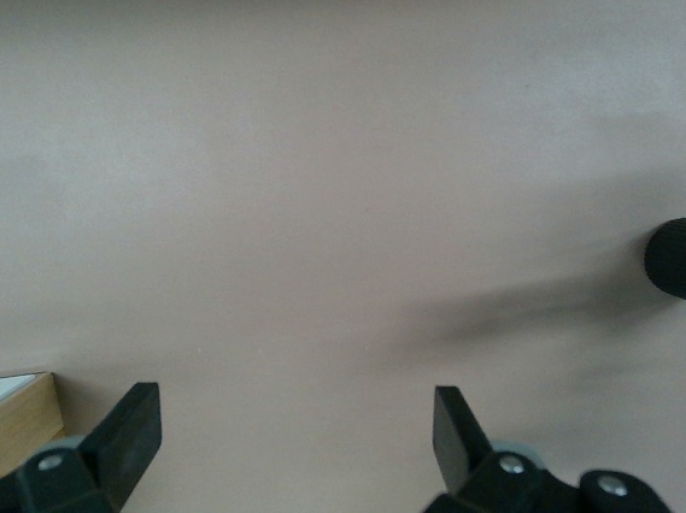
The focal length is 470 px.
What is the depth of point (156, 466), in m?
0.60
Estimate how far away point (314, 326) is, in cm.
57.2
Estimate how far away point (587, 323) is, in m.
0.57
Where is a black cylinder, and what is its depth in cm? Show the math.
Pixel: (681, 264)
Edge pixels: (679, 218), (679, 298)
Apparent span = 298 - 218 = 80 px
Real span ~ 9.3 cm
Distance from the camera = focal length * real span / apparent span = 470 * 9.3 / 80 = 54.6 cm
